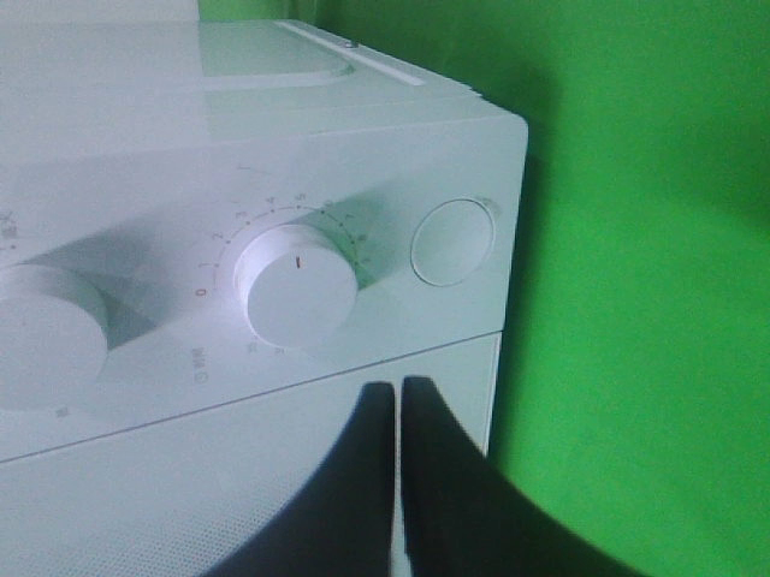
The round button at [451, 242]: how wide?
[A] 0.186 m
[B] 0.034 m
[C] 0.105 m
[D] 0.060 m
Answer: B
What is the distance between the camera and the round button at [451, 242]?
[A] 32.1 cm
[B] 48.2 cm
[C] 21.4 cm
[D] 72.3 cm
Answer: C
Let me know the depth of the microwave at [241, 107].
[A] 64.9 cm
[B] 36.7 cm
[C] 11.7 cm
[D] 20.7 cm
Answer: D
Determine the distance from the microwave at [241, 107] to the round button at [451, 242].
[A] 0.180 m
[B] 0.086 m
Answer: B
